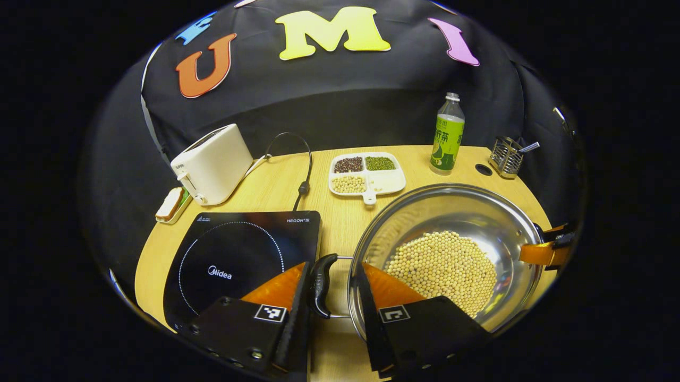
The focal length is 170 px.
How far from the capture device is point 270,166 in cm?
45.7

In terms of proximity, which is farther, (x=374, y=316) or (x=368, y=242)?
(x=368, y=242)

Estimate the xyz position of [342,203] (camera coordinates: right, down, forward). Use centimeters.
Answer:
(0.7, 2.2, 30.6)

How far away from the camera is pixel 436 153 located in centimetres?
30.5

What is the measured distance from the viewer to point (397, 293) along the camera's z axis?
0.086 meters

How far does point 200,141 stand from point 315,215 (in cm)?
41.9

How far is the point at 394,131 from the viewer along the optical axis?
510 millimetres

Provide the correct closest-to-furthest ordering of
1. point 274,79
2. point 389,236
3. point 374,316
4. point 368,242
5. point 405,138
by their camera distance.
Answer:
point 374,316 < point 368,242 < point 389,236 < point 274,79 < point 405,138

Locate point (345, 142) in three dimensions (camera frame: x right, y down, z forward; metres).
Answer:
(0.022, -0.188, 0.539)

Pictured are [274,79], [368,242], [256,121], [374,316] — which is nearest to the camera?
[374,316]

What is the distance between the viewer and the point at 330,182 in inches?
13.31

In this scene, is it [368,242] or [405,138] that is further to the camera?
[405,138]

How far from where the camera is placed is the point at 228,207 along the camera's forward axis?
0.339m

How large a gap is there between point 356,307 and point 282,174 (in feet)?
1.253

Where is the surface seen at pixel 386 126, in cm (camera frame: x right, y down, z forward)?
(15.6, -24.7, 49.7)

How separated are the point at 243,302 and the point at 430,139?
0.663 metres

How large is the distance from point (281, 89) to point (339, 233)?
1.590 ft

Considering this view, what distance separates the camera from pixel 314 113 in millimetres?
465

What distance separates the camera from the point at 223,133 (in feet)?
1.079

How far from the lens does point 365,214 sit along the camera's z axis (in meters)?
0.279

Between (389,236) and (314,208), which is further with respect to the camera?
(314,208)

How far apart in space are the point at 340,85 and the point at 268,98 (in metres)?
0.226

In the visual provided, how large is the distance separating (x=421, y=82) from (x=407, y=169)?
35.6cm
